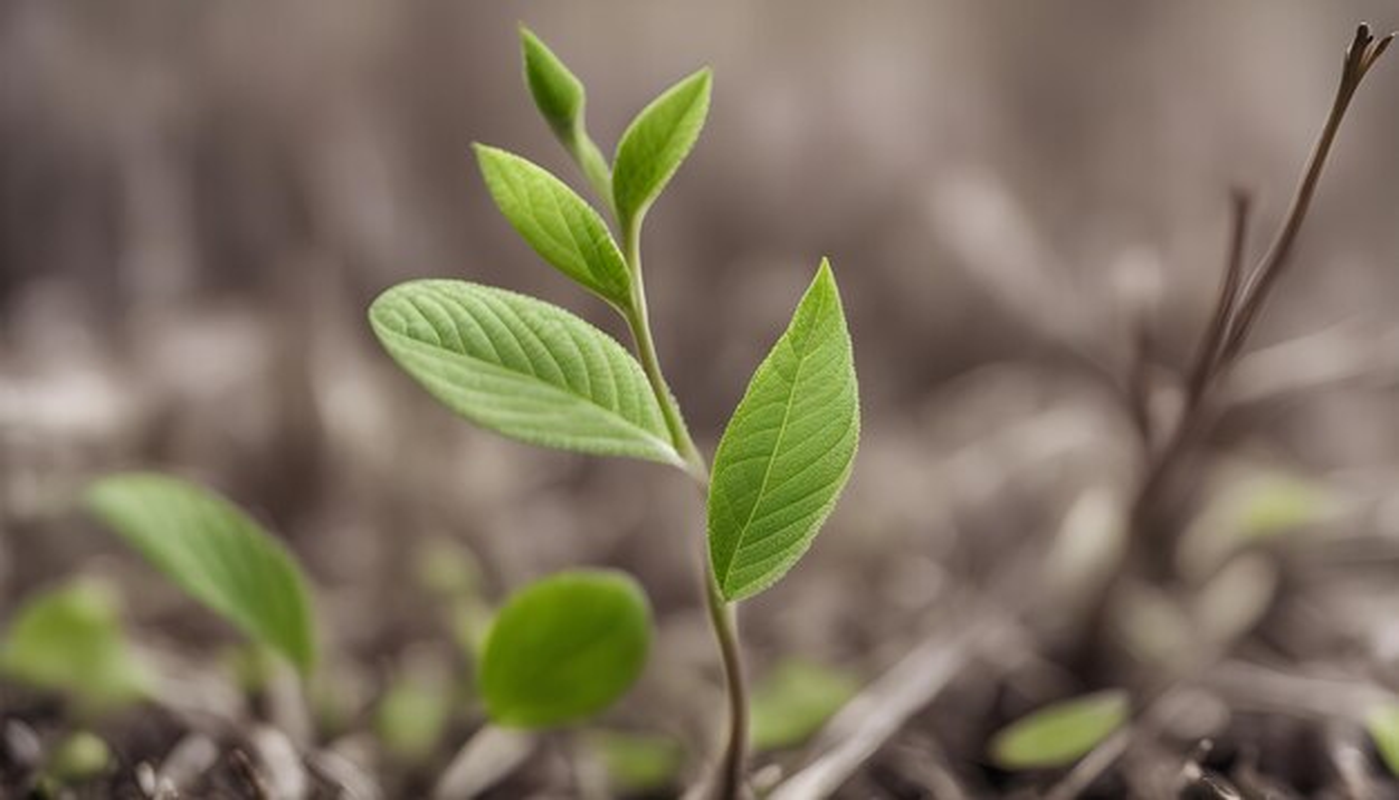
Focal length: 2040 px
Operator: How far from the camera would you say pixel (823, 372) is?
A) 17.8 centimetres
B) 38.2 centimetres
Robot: A
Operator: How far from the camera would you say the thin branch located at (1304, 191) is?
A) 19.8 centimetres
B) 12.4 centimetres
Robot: A
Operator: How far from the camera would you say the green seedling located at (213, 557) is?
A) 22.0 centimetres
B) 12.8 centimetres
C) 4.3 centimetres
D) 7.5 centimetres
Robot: A
